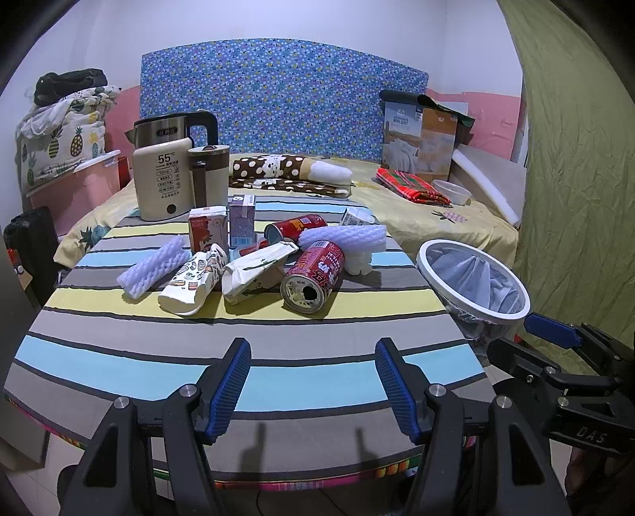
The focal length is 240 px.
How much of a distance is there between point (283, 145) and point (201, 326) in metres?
1.460

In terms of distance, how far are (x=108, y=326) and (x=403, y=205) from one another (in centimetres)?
93.5

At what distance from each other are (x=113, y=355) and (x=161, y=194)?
346 mm

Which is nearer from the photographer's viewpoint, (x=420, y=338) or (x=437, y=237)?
(x=420, y=338)

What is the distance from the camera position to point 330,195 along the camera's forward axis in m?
0.858

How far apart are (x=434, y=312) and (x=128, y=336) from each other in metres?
0.358

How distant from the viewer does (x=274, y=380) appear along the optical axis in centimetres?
19.0

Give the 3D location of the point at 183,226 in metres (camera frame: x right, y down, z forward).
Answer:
(-0.247, -0.097, 0.404)

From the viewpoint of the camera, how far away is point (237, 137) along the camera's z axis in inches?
50.44

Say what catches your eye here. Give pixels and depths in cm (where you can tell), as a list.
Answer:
- white-rimmed bin (474, 284): 46.0 cm
- brown flask (208, 174): 39.7 cm
- green curtain (575, 178)
- kettle (164, 174): 37.8 cm
- big red can (313, 273): 24.0 cm
- table (291, 387): 18.7 cm

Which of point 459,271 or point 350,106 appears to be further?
point 350,106

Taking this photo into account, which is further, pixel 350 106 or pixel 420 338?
pixel 350 106

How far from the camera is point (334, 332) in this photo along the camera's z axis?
0.797ft

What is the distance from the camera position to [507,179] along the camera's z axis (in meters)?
0.886

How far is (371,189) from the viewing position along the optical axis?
995 millimetres

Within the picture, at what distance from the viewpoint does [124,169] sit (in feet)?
3.332

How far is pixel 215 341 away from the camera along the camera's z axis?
0.702ft

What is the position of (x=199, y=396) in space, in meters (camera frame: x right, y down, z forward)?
(-0.040, 0.041, 0.071)
